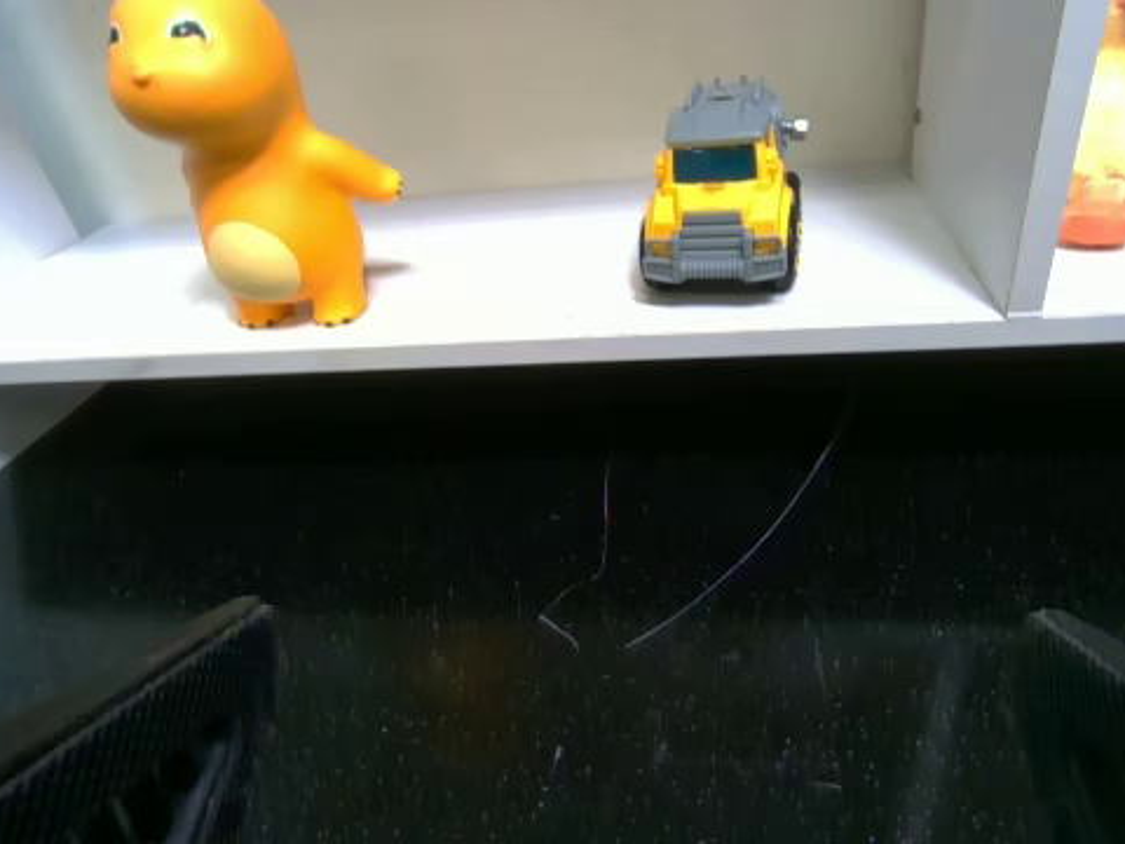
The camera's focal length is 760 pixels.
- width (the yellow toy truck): 5cm
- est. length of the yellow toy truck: 8cm
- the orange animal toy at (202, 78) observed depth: 27cm
